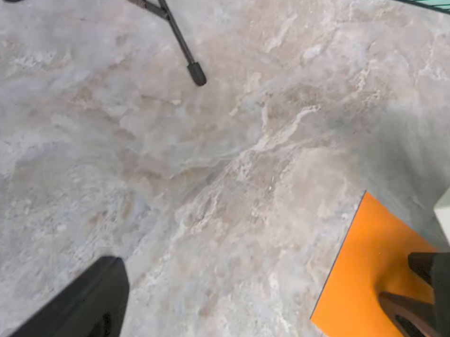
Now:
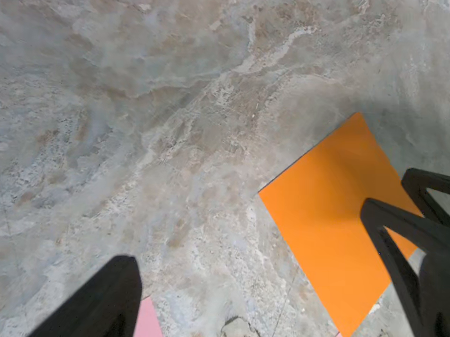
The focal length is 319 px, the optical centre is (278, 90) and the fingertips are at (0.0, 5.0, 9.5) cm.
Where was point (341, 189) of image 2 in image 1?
[355, 254]
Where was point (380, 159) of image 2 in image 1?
[391, 223]
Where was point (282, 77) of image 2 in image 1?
[293, 152]
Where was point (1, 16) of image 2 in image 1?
[65, 119]
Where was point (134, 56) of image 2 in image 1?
[168, 143]
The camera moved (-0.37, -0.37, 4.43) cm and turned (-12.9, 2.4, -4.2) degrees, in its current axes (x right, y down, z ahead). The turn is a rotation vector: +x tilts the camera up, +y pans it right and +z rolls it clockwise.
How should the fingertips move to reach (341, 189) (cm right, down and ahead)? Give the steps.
Match in image 1: (355, 254)
Lens distortion: small, but non-square pixels can throw off triangulation
Estimated depth ~ 26.6 cm
Right of the camera ~ 5.3 cm
Down from the camera ~ 7.7 cm
Offset = (right, down, depth) - fingertips = (5.3, 7.7, 26.6) - (0.0, 5.0, 9.5) = (5.3, 2.7, 17.1) cm
Between the fingers? no
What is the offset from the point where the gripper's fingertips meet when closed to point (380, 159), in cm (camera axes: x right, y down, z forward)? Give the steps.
Match in image 1: (391, 223)
Lens distortion: small
Without the rotation = (391, 223) rotated by (12.9, -2.4, 4.2) degrees = (363, 150)
Shift in x = 363 - 380 = -17 px
Pixels from centre = 363 - 278 = 85 px
Depth = (focal length * move right - pixels from centre * move ahead) / shift = (319 * (-0.37) - 85 * 4.43) / (-17) = (-118.03 - 376.55) / (-17) = -494.58 / (-17) = 29.1 cm
Right of the camera ~ 9.3 cm
Down from the camera ~ 5.9 cm
Offset = (right, down, depth) - fingertips = (9.3, 5.9, 29.1) - (0.0, 5.0, 9.5) = (9.3, 0.9, 19.6) cm
Between the fingers? no
